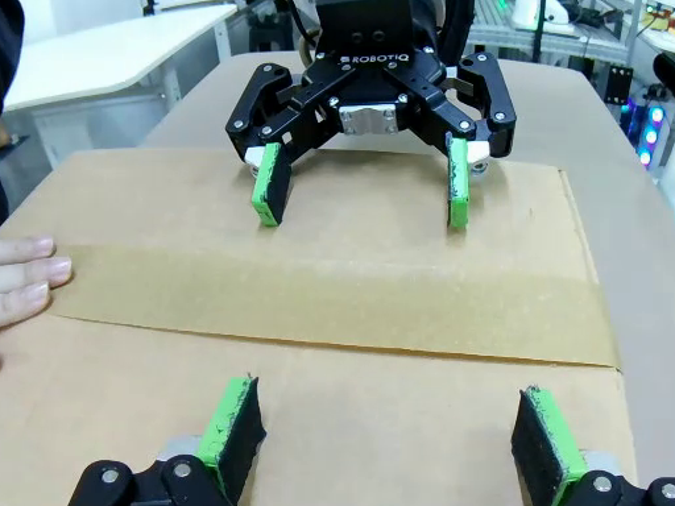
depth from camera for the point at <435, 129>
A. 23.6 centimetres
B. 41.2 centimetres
A

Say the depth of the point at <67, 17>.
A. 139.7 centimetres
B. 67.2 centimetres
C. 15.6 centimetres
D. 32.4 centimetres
A

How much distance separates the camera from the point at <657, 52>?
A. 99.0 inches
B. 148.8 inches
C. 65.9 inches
C

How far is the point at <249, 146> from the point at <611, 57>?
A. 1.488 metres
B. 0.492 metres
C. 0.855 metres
A

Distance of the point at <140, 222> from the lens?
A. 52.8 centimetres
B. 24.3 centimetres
B

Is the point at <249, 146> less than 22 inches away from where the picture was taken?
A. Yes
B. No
A

